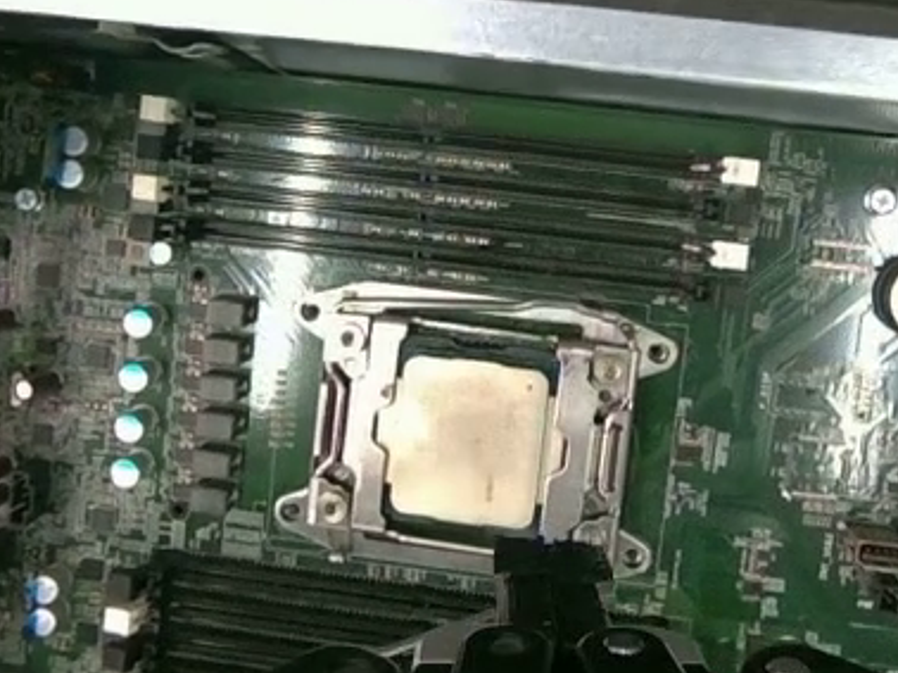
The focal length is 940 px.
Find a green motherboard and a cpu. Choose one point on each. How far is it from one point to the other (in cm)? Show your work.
Green motherboard: at (801, 426), depth ≈ 25.1 cm
Cpu: at (466, 436), depth ≈ 24.9 cm
Gap across the image ≈ 9.0 cm
Depth gap = 25.1 - 24.9 = 0.2 cm
Straight-line distance = √(gap across the image² + depth gap²) = √(9.0² + 0.2²) = 9.0 cm
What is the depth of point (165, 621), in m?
0.259
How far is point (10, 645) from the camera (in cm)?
26.9
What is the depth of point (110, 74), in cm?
26.0
